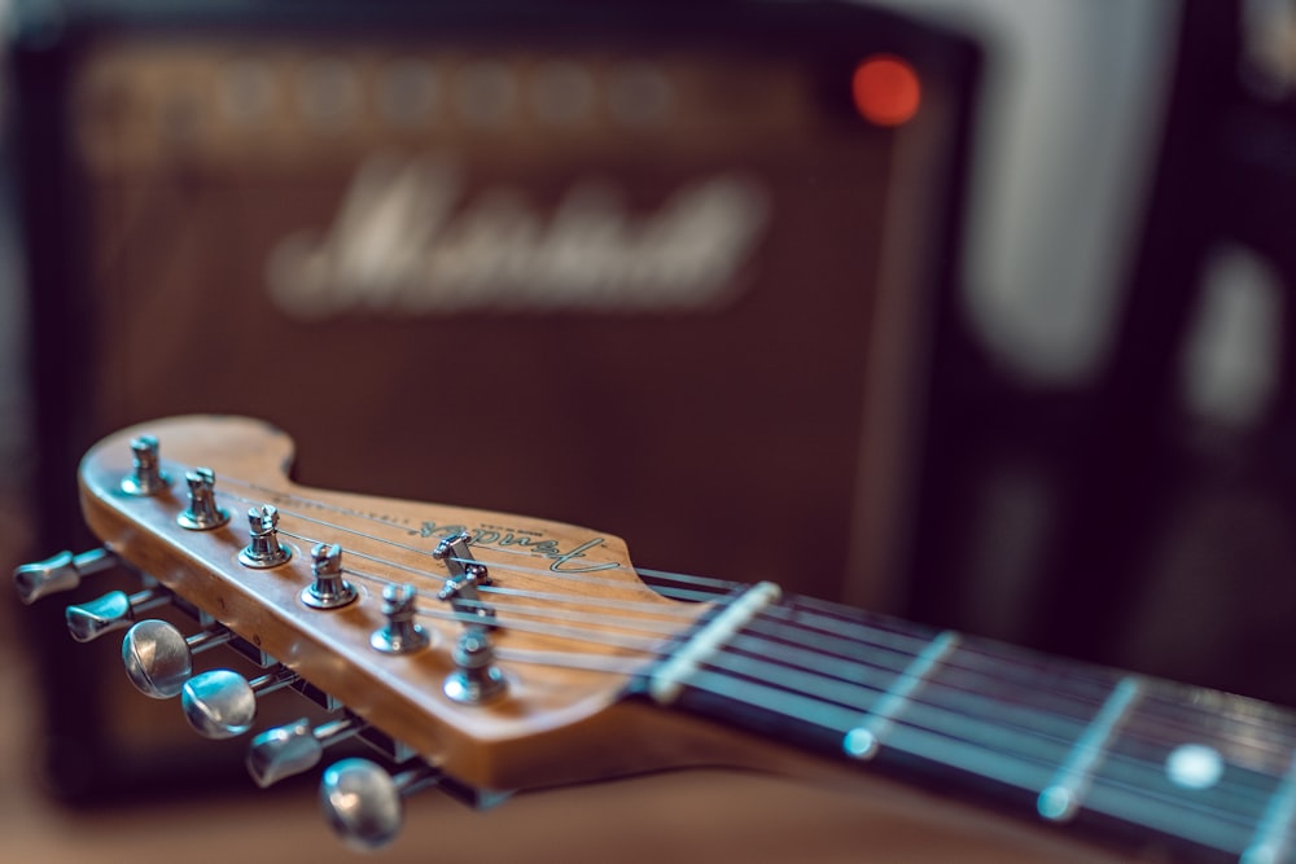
Seen from the camera, which is farther off, the marshall logo text or the fret at (1086, 755)?
The marshall logo text.
The spot at (1208, 481) and the guitar headstock: which one is nearer to the camera?
The guitar headstock.
Which of the spot at (722, 254) and the tuning peg at (296, 748) is at the front, depth-wise?
The tuning peg at (296, 748).
